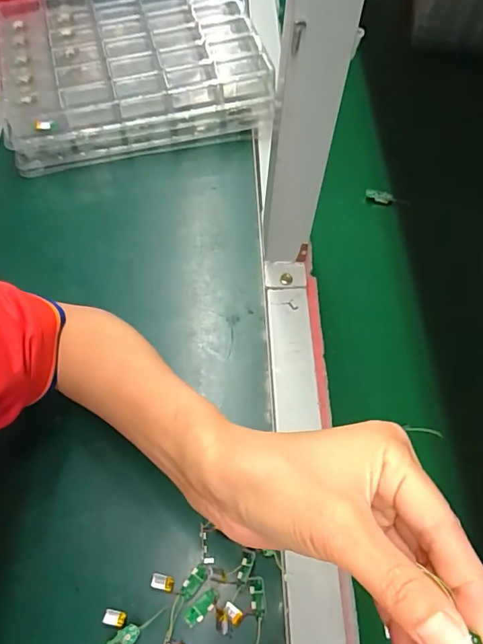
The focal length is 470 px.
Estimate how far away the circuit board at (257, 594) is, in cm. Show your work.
Endpoints: (255, 575), (259, 617)
True span ≈ 3.0 cm
Span in the image = √((259 − 255)² + (617 − 575)²) = 42 px
Depth = focal length × true span ÷ span in the image = 470 × 3.0 ÷ 42 = 33.6 cm
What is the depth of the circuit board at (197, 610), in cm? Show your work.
Endpoints: (214, 590), (186, 623)
True span ≈ 3.0 cm
Span in the image = √((214 − 186)² + (623 − 590)²) = 43 px
Depth = focal length × true span ÷ span in the image = 470 × 3.0 ÷ 43 = 32.8 cm
